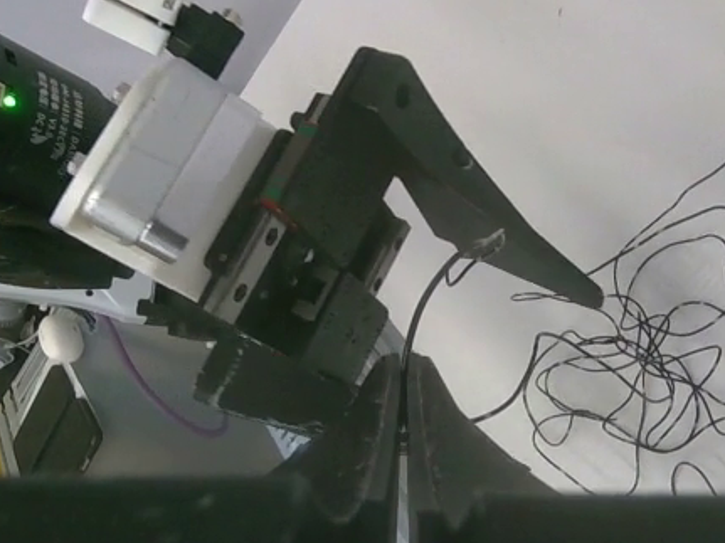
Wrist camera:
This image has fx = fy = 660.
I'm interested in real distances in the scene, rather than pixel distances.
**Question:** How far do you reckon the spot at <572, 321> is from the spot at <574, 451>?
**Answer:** 0.087 m

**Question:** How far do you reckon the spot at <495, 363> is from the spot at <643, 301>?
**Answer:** 0.116 m

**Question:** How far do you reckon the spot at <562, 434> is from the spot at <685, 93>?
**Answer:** 0.243 m

